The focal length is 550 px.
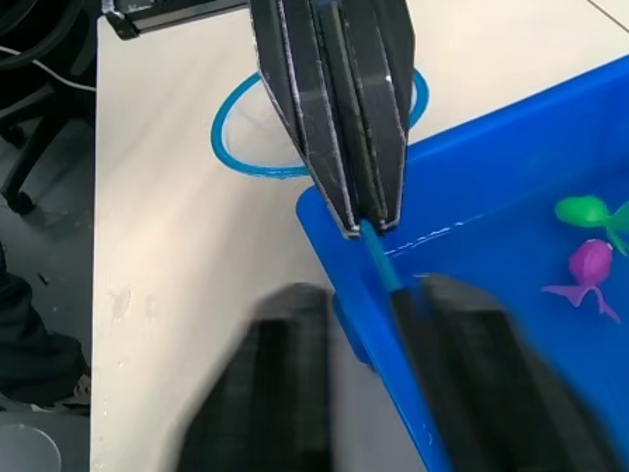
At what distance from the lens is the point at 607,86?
249 mm

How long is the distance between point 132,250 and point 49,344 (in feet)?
2.215

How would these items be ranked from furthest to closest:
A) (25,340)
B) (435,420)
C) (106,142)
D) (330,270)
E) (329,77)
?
(25,340) → (106,142) → (330,270) → (329,77) → (435,420)

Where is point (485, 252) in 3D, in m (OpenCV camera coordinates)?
(0.084, 0.008, 0.268)

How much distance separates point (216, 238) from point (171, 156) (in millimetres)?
97

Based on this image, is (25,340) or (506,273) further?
(25,340)

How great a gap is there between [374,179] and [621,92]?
207 millimetres

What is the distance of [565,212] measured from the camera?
0.261 metres

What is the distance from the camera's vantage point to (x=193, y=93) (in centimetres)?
44.8

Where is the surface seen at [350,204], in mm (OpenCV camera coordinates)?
(7, -6, 105)

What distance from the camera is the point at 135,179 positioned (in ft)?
1.318

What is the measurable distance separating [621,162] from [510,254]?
0.082 m

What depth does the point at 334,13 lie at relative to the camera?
117 millimetres

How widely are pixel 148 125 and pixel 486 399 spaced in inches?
16.40

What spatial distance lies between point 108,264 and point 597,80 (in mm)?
293

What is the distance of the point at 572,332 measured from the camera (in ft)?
0.763

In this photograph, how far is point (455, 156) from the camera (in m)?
0.247

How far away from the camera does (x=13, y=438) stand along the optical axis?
1.153 feet

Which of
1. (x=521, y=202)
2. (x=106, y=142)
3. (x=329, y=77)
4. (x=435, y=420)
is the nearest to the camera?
(x=435, y=420)

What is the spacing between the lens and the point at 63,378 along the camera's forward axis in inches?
37.13

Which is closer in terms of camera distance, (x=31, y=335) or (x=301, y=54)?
(x=301, y=54)

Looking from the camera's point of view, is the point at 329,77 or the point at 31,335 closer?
the point at 329,77

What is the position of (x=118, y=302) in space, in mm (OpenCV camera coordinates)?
(-116, 39, 330)
